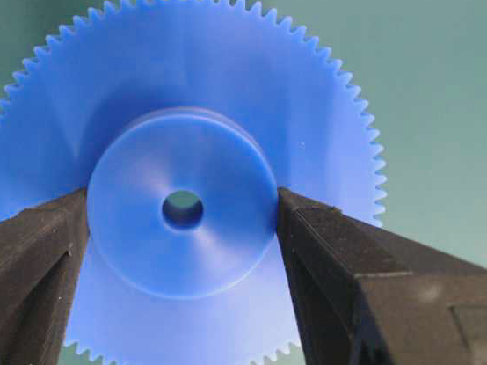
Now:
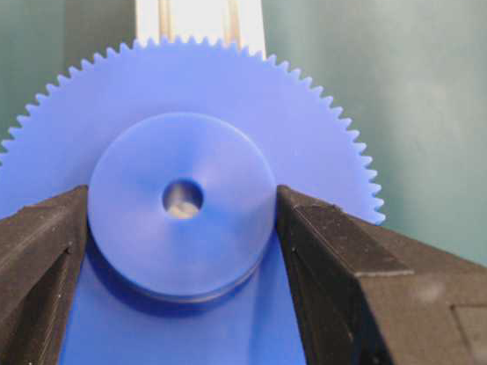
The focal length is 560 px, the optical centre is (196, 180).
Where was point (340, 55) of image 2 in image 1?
out of view
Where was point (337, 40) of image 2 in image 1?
out of view
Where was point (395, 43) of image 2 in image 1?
out of view
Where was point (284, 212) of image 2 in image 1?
on the gripper
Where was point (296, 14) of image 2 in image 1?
out of view
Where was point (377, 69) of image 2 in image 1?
out of view
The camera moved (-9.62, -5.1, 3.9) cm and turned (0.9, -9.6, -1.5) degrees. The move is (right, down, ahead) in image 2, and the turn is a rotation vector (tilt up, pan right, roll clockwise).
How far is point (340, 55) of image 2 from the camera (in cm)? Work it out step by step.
Match in image 1: out of view, so can't triangulate
Estimated depth ~ 20.2 cm
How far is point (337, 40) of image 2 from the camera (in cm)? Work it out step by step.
Match in image 1: out of view, so can't triangulate
Estimated depth ~ 20.3 cm
